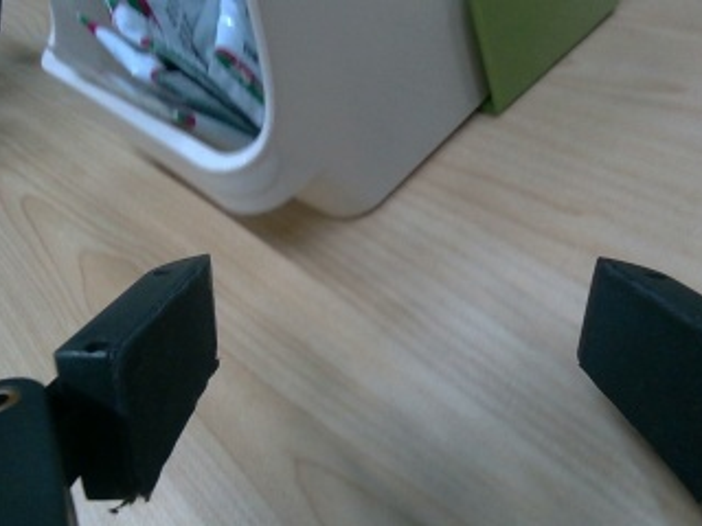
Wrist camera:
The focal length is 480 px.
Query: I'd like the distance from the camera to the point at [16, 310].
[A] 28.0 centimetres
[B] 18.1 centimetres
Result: [B] 18.1 centimetres
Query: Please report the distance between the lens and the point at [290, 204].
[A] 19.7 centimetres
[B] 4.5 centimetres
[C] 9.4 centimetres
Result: [A] 19.7 centimetres
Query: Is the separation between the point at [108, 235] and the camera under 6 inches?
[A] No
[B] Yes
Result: [A] No
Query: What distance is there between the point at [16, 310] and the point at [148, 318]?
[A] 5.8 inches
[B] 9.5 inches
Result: [A] 5.8 inches
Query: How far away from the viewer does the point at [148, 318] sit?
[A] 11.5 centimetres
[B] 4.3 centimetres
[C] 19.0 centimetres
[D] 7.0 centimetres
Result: [D] 7.0 centimetres
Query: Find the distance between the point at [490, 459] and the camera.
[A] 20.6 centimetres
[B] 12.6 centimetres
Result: [B] 12.6 centimetres
